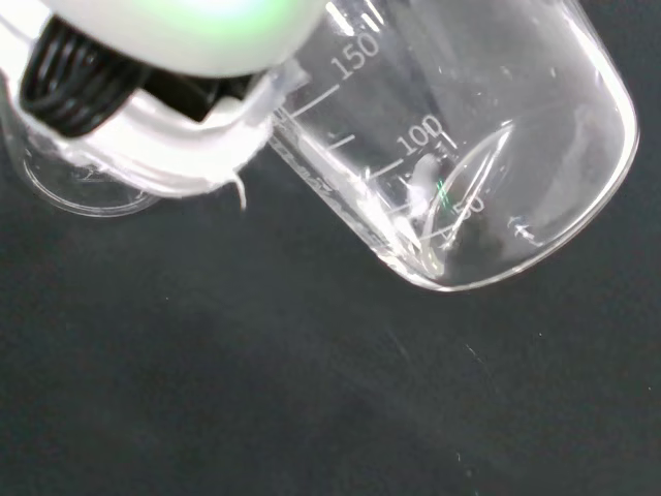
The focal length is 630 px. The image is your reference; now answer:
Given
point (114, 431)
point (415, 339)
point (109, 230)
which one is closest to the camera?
point (114, 431)

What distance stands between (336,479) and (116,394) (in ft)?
0.277

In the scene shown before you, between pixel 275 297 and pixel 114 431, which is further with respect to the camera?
pixel 275 297

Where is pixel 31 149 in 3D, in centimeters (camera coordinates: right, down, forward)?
(-10.8, -3.6, 22.9)

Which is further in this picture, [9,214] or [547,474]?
[547,474]

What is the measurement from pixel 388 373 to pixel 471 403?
1.55 inches

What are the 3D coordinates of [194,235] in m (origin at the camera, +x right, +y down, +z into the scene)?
(-0.054, -0.005, 0.246)

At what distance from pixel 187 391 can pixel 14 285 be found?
0.068 m

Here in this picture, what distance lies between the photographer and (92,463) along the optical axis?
205 mm

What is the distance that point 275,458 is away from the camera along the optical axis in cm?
22.7

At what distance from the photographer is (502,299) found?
29.2 cm

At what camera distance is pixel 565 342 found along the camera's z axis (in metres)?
0.297

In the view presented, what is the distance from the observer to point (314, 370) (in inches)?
9.64

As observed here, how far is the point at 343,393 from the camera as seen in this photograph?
0.246 metres

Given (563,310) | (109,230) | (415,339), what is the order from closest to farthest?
(109,230), (415,339), (563,310)

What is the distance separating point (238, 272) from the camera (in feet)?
0.812

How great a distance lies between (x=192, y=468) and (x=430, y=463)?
0.304 feet

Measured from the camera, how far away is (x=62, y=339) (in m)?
0.215

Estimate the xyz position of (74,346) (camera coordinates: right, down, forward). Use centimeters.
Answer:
(-8.8, 3.3, 21.5)

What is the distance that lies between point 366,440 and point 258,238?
3.55 inches

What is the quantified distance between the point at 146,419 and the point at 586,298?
213mm

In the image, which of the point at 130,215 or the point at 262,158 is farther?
the point at 262,158

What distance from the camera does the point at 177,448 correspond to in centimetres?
21.6
